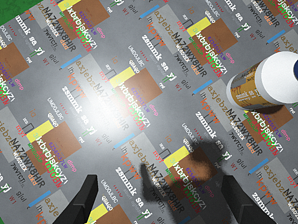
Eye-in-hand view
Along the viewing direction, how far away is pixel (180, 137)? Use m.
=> 0.297 m, roughly.
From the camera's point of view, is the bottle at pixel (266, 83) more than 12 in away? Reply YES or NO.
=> NO
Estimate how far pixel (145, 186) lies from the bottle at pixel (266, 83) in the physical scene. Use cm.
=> About 22.3 cm apart.
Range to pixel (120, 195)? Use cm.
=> Its depth is about 28.7 cm.
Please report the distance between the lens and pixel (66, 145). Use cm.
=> Roughly 29.1 cm from the viewpoint.
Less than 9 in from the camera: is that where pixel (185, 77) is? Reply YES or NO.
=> NO
